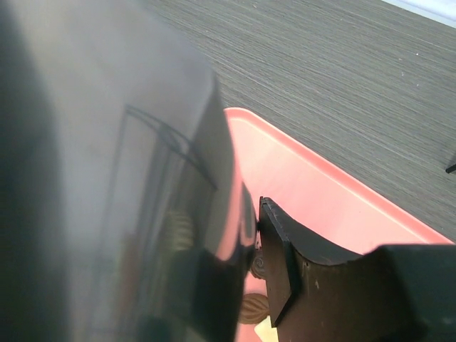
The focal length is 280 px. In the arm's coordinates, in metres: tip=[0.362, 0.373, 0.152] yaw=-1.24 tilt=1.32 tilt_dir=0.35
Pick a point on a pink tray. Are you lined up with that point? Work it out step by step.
Pink tray: pixel (281, 170)
Spot straight below the gripper: (234, 247)
Offset right in the image ≈ 0.049 m
Offset up in the image ≈ 0.077 m
Image right, in the arm's axes = (cos(yaw), sin(yaw)) = (cos(-1.24), sin(-1.24)) = (0.325, -0.946)
Image up, in the arm's axes = (-sin(yaw), cos(yaw)) = (0.946, 0.325)
Move = offset right * image right + offset up * image up = 0.049 * (0.325, -0.946) + 0.077 * (0.946, 0.325) = (0.089, -0.021) m
New position = tip + move = (0.362, 0.373) + (0.089, -0.021) = (0.451, 0.352) m
Distance to move = sqrt(0.089^2 + (-0.021)^2) = 0.091 m
Lined up (within 0.02 m)? 0.091 >= 0.02, so no
